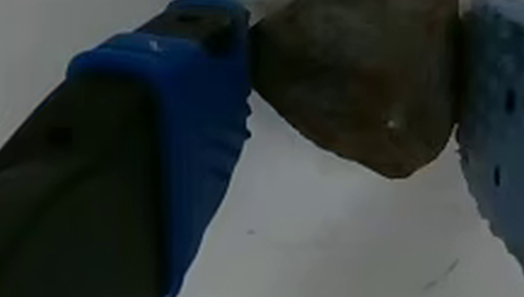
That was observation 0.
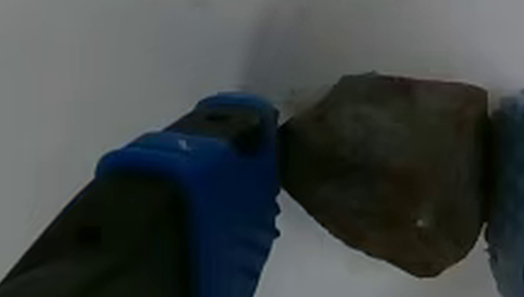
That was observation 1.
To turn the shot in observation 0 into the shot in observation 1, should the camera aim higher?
yes
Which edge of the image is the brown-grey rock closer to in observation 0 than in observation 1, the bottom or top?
top
